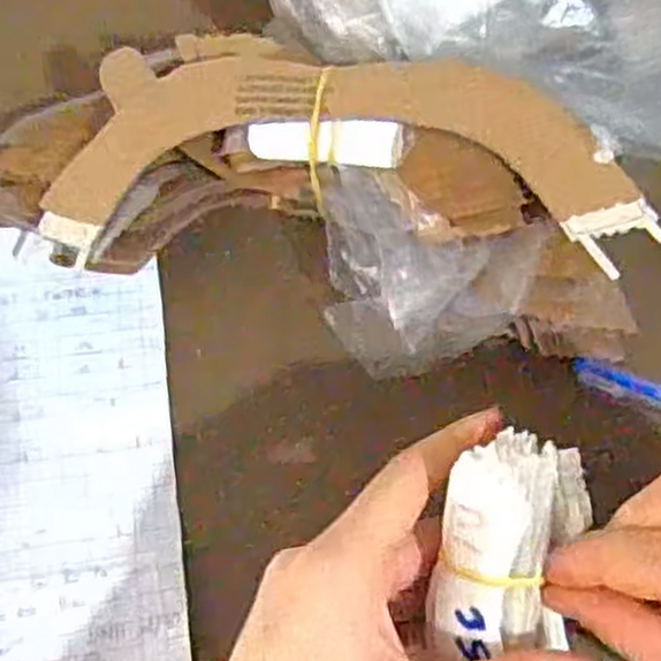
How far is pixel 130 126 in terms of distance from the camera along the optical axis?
0.33 m

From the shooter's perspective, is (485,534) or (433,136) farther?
(433,136)

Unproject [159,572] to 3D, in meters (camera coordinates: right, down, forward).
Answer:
(-0.059, 0.084, 0.315)

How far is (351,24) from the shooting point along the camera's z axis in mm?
324

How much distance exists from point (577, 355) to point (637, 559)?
116 millimetres

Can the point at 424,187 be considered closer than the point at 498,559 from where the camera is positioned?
No

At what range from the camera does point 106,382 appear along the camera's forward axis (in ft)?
1.14

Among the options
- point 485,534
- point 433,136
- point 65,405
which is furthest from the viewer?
point 65,405

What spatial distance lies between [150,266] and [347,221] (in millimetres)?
82

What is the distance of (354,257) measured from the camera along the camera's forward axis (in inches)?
13.61

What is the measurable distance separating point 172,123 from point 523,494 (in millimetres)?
180

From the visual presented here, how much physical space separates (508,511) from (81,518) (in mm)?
157

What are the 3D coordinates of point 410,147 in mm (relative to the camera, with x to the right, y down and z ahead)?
(28, -63, 310)

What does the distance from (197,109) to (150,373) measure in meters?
0.10

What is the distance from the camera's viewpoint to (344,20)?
32.6cm

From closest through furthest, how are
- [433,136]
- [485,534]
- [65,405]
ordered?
1. [485,534]
2. [433,136]
3. [65,405]

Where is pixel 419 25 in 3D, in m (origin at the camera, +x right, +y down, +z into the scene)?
(0.031, -0.107, 0.312)

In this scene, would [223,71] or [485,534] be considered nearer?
[485,534]

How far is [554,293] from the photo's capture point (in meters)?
0.34

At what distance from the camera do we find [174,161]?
338 millimetres

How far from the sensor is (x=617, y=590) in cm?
24.2

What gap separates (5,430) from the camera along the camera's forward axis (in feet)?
1.10

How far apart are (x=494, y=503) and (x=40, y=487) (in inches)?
6.66
